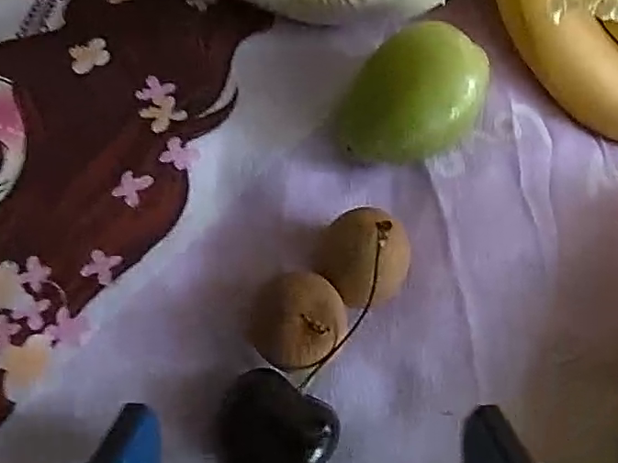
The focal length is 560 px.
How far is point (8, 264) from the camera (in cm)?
13.6
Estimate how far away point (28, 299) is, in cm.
13.5
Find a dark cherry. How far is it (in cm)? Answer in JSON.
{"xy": [278, 443], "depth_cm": 12.5}
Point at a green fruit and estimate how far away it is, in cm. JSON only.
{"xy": [413, 94], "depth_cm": 15.3}
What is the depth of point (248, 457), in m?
0.12
